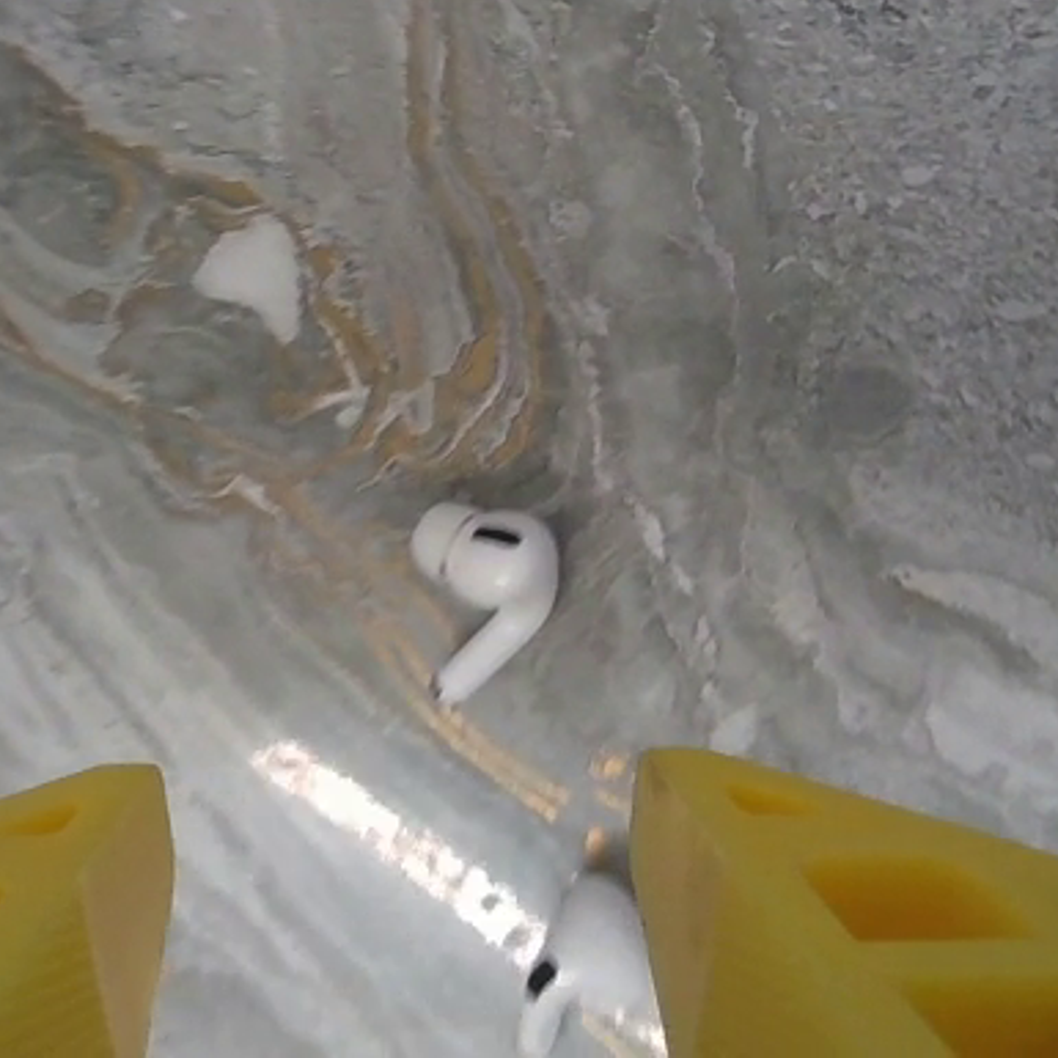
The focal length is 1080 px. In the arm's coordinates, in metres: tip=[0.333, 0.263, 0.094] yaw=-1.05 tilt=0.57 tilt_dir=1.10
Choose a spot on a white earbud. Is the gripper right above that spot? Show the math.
White earbud: at (487, 578)
Going straight down, the gripper lands at: (563, 637)
Offset right in the picture ≈ -0.008 m
Offset up in the picture ≈ 0.012 m
Picture right, in the arm's axes = (cos(yaw), sin(yaw)) = (cos(-1.05), sin(-1.05)) = (0.498, -0.867)
Picture up, in the arm's axes = (-sin(yaw), cos(yaw)) = (0.867, 0.498)
Move = offset right × picture right + offset up × picture up = -0.008 × (0.498, -0.867) + 0.012 × (0.867, 0.498) = (0.006, 0.013) m
Goal = tip + move = (0.333, 0.263) + (0.006, 0.013) = (0.339, 0.276) m
Length of the move = √(0.006² + 0.013²) = 0.014 m
Lined up (within 0.02 m)? 0.014 < 0.02, so yes
